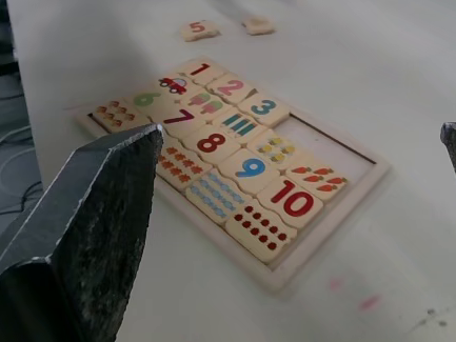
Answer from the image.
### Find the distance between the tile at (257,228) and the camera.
23.7 cm.

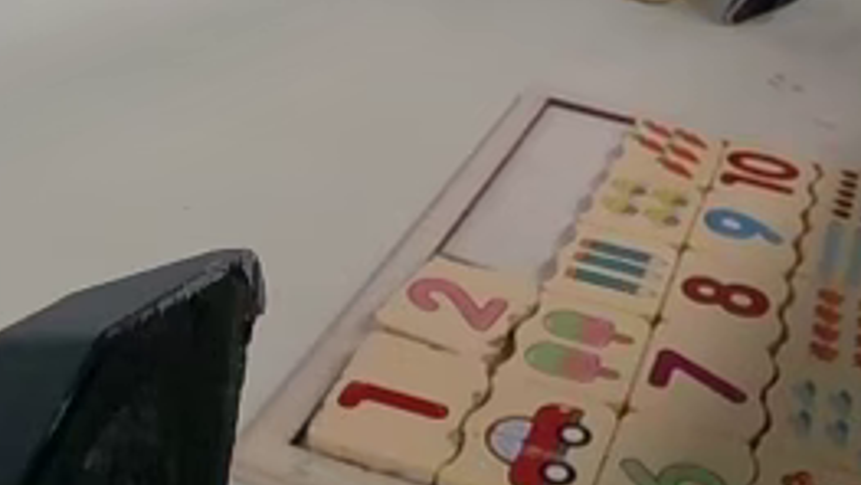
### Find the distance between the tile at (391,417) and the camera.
25.7 cm.

